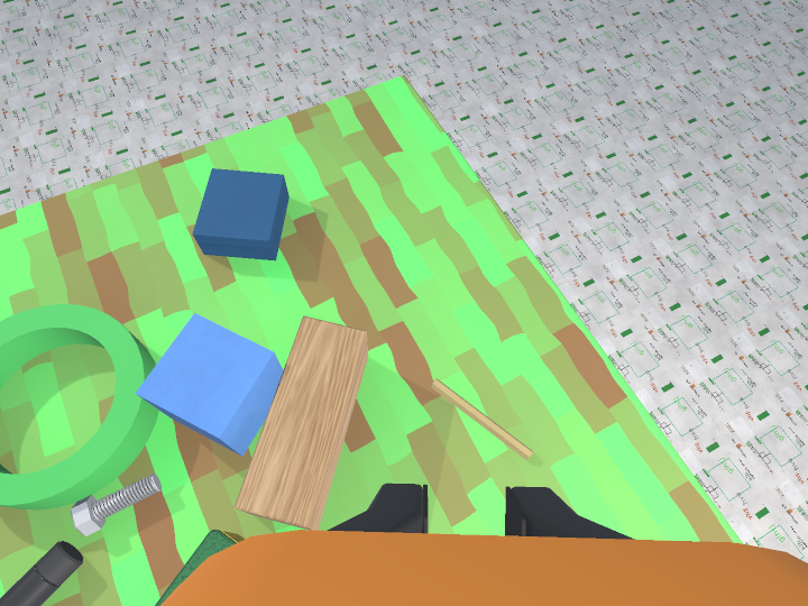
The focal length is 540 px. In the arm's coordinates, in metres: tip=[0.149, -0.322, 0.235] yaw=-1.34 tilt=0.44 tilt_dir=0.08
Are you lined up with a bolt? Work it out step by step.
Bolt: at (107, 506)
Where the gripper would land: (419, 549)
Error right in the image: about -0.154 m
Error up in the image: about 0.016 m
Image right, in the arm's axes = (cos(yaw), sin(yaw)) = (cos(-1.34), sin(-1.34)) = (0.229, -0.973)
Image up, in the arm's axes = (-sin(yaw), cos(yaw)) = (0.973, 0.229)
Move = error right * image right + error up * image up = -0.154 * (0.229, -0.973) + 0.016 * (0.973, 0.229) = (-0.020, 0.154) m
New position = tip + move = (0.149, -0.322) + (-0.020, 0.154) = (0.129, -0.168) m
Length of the move = sqrt((-0.020)^2 + 0.154^2) = 0.155 m
Lined up (within 0.02 m)? 0.155 >= 0.02, so no
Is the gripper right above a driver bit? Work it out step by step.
Driver bit: at (481, 419)
Where the gripper would land: (419, 549)
Error right in the image: about 0.033 m
Error up in the image: about 0.066 m
Image right, in the arm's axes = (cos(yaw), sin(yaw)) = (cos(-1.34), sin(-1.34)) = (0.229, -0.973)
Image up, in the arm's axes = (-sin(yaw), cos(yaw)) = (0.973, 0.229)
Move = error right * image right + error up * image up = 0.033 * (0.229, -0.973) + 0.066 * (0.973, 0.229) = (0.072, -0.017) m
New position = tip + move = (0.149, -0.322) + (0.072, -0.017) = (0.221, -0.339) m
Length of the move = sqrt(0.072^2 + (-0.017)^2) = 0.074 m
Lined up (within 0.02 m)? 0.074 >= 0.02, so no
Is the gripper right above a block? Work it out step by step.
Block: at (305, 425)
Where the gripper would land: (419, 549)
Error right in the image: about -0.058 m
Error up in the image: about 0.052 m
Image right, in the arm's axes = (cos(yaw), sin(yaw)) = (cos(-1.34), sin(-1.34)) = (0.229, -0.973)
Image up, in the arm's axes = (-sin(yaw), cos(yaw)) = (0.973, 0.229)
Move = error right * image right + error up * image up = -0.058 * (0.229, -0.973) + 0.052 * (0.973, 0.229) = (0.037, 0.068) m
New position = tip + move = (0.149, -0.322) + (0.037, 0.068) = (0.186, -0.254) m
Length of the move = sqrt(0.037^2 + 0.068^2) = 0.077 m
Lined up (within 0.02 m)? 0.077 >= 0.02, so no
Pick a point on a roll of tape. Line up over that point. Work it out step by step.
Roll of tape: at (119, 424)
Where the gripper would land: (419, 549)
Error right in the image: about -0.152 m
Error up in the image: about 0.052 m
Image right, in the arm's axes = (cos(yaw), sin(yaw)) = (cos(-1.34), sin(-1.34)) = (0.229, -0.973)
Image up, in the arm's axes = (-sin(yaw), cos(yaw)) = (0.973, 0.229)
Move = error right * image right + error up * image up = -0.152 * (0.229, -0.973) + 0.052 * (0.973, 0.229) = (0.016, 0.160) m
New position = tip + move = (0.149, -0.322) + (0.016, 0.160) = (0.165, -0.162) m
Length of the move = sqrt(0.016^2 + 0.160^2) = 0.161 m
Already lined up (within 0.02 m)? 0.161 >= 0.02, so no
